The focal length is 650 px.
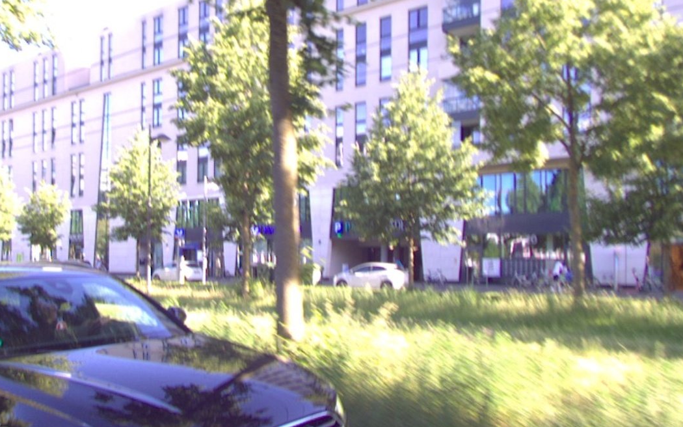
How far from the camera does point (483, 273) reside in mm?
43039

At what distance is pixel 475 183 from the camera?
96.6 ft

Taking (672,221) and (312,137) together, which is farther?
(672,221)

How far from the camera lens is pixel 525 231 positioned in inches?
1650

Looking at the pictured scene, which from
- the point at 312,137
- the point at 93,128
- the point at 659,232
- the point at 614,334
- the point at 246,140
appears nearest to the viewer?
the point at 614,334

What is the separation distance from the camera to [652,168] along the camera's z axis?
2383 centimetres

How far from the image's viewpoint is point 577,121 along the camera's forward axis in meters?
15.8

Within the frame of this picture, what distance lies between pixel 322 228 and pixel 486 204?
20.4m

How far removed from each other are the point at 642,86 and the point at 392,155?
597 inches

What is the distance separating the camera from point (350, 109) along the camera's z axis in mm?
6578

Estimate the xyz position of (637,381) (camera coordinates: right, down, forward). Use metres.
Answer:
(3.43, 1.93, 8.21)

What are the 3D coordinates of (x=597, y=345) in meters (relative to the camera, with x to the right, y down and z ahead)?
(4.17, 2.14, 11.48)

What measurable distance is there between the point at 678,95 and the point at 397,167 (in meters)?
16.3

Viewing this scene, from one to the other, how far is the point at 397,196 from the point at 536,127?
14942mm

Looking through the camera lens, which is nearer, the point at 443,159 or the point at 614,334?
the point at 614,334

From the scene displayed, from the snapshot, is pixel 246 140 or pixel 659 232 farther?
pixel 659 232

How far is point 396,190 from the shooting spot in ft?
109

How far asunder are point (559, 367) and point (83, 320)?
4607 millimetres

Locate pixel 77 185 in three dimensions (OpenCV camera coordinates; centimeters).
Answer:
(-2866, -305, 6721)

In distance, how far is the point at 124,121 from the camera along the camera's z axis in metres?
63.4

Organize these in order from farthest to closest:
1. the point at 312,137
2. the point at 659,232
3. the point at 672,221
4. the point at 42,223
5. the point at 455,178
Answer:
1. the point at 42,223
2. the point at 455,178
3. the point at 659,232
4. the point at 672,221
5. the point at 312,137

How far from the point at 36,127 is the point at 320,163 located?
6130 centimetres

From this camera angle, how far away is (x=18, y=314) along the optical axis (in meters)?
4.75
